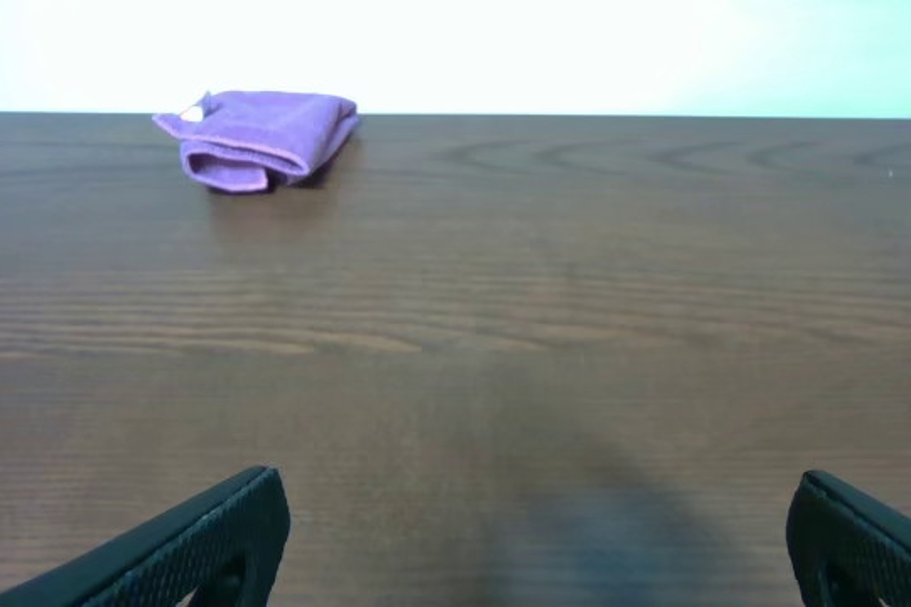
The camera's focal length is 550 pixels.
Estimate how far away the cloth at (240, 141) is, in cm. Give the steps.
Actual span ≈ 13.2 cm
Edges: (181, 141), (343, 141)
Apparent span = 343 − 181 = 162 px
Depth = focal length × actual span ÷ apparent span = 550 × 13.2 ÷ 162 = 44.8 cm
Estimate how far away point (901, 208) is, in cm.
46.7
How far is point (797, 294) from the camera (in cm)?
37.5
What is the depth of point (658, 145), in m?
0.55
